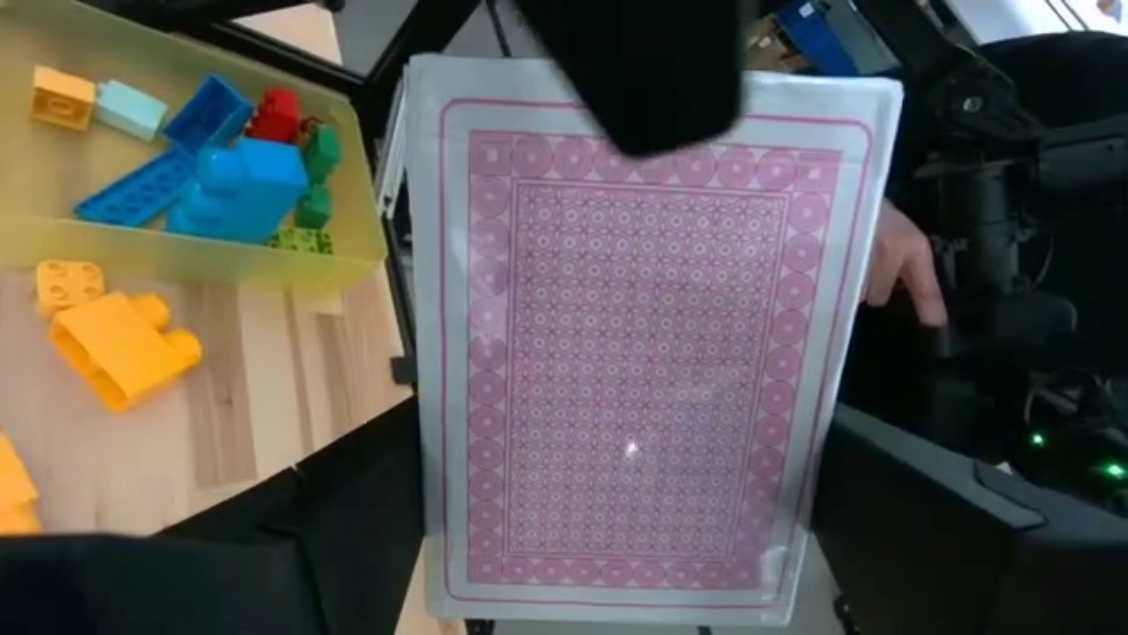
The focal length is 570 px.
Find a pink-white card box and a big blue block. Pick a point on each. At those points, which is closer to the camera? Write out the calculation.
Pink-white card box: pixel (640, 284), depth ~ 8.5 cm
Big blue block: pixel (249, 186), depth ~ 36.1 cm
Compare the depths: 8.5 < 36.1
Closer to the camera: pink-white card box
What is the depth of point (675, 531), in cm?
9.6
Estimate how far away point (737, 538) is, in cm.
9.6
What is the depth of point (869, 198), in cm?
8.2
